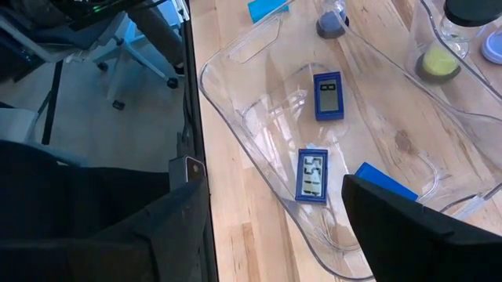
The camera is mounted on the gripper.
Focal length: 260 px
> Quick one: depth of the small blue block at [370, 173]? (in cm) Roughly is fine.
27
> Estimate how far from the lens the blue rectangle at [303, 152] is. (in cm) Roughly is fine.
30
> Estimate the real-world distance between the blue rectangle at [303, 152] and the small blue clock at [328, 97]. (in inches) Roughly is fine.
3
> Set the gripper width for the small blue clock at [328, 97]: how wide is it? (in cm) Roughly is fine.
3
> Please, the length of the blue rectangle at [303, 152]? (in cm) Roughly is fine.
6
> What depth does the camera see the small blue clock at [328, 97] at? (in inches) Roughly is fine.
13
